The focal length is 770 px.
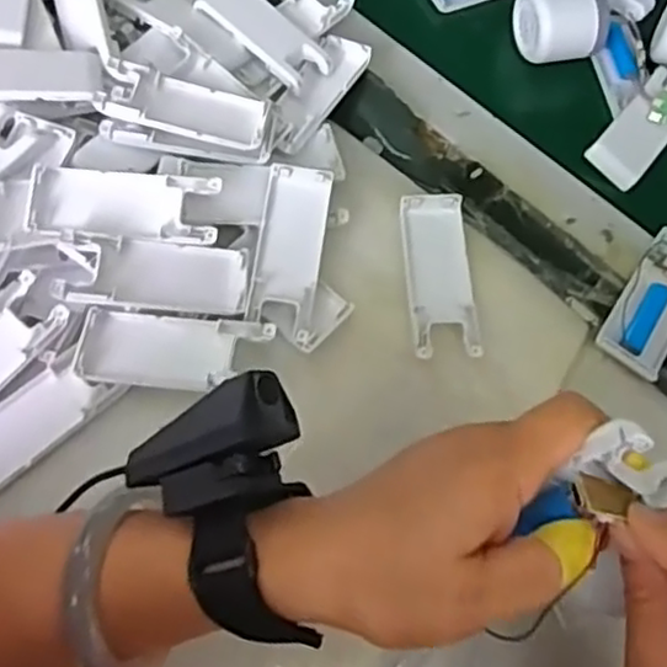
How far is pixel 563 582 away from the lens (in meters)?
0.280

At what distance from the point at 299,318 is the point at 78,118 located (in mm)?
195

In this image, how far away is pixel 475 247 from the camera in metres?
0.476

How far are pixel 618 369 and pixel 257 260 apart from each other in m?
0.224

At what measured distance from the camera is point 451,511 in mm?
279

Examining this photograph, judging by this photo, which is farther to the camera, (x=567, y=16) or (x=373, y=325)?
(x=567, y=16)

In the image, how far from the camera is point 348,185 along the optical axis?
19.15 inches

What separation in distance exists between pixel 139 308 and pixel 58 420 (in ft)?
0.236

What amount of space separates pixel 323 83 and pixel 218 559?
33.2 centimetres

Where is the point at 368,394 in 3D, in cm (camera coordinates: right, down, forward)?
(2.0, 3.0, 44.0)

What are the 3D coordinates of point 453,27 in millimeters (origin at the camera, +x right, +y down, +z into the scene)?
(96, -245, 575)

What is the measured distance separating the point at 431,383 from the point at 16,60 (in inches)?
12.64

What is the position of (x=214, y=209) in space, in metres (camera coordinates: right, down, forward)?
(-0.072, -0.077, 0.460)

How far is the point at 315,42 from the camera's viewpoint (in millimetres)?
520

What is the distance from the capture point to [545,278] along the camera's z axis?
488 mm

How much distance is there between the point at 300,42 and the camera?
516mm

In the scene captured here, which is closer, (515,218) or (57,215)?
(57,215)

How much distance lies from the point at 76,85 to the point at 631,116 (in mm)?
377

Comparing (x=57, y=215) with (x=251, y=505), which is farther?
(x=57, y=215)

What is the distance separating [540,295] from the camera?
0.474m

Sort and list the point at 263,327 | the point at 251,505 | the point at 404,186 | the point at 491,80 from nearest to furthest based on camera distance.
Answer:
1. the point at 251,505
2. the point at 263,327
3. the point at 404,186
4. the point at 491,80

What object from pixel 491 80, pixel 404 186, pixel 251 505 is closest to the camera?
pixel 251 505

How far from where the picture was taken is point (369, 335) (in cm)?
44.9
